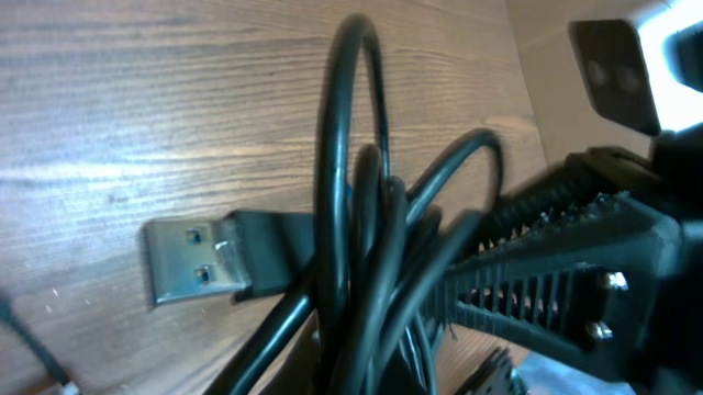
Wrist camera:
In this photo, of the spot at pixel 658,211 and the spot at pixel 309,55, the more distant one is the spot at pixel 309,55.
In this photo, of the spot at pixel 250,191 and the spot at pixel 649,33, the more distant one is the spot at pixel 250,191.
In this photo, of the spot at pixel 155,180 and the spot at pixel 571,181, the more distant one is the spot at pixel 155,180.
Between the spot at pixel 649,33 and the spot at pixel 155,180, the distance is 30 cm.
As the crow flies, the spot at pixel 658,211 to the spot at pixel 309,55 is 37 cm.
